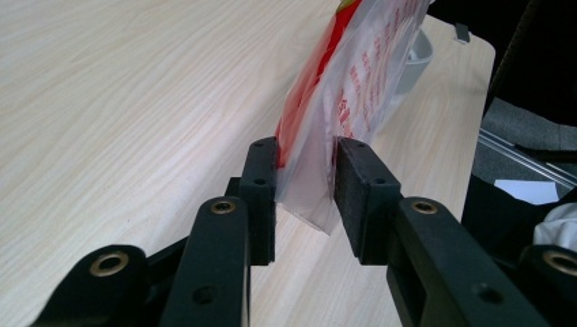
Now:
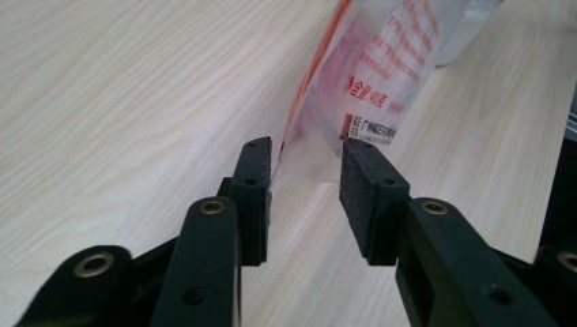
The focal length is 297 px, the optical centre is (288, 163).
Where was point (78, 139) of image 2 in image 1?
[57, 223]
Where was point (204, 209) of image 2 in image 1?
on the gripper
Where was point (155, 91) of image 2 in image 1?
[127, 173]
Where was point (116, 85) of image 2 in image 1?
[91, 168]
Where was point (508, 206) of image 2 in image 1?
hidden
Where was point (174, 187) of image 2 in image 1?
hidden
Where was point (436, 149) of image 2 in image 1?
hidden
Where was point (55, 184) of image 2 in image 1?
[35, 268]
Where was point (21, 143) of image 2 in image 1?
[1, 231]
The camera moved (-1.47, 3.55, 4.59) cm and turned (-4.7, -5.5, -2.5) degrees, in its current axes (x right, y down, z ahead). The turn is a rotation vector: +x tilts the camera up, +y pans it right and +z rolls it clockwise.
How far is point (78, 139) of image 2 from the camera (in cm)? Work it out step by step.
Match in image 1: (57, 223)
Lens distortion: small
With the camera's turn undone = (57, 223) rotated by (4.7, 5.5, 2.5) degrees = (100, 186)
Disparity in y = 186 - 139 = 47 px
Pixels from centre = 186 - 163 = 23 px
Depth = (focal length * move down - pixels from centre * move ahead) / disparity = (297 * 3.55 - 23 * 4.59) / 47 = (1054.35 - 105.57) / 47 = 948.78 / 47 = 20.2 cm
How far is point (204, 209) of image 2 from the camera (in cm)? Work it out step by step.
Match in image 1: it moves with the camera, so can't triangulate
Estimated depth: about 7.6 cm
